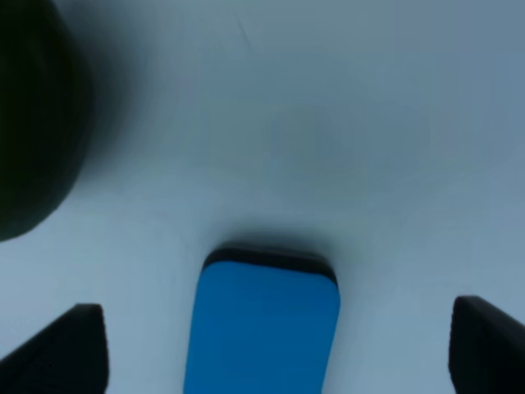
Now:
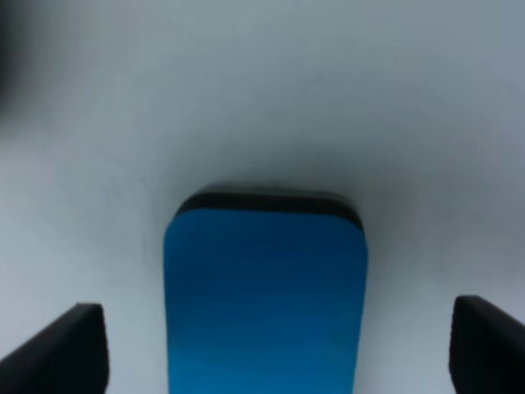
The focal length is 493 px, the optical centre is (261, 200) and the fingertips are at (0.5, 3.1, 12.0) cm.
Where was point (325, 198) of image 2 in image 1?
[313, 259]
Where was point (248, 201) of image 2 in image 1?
[258, 257]
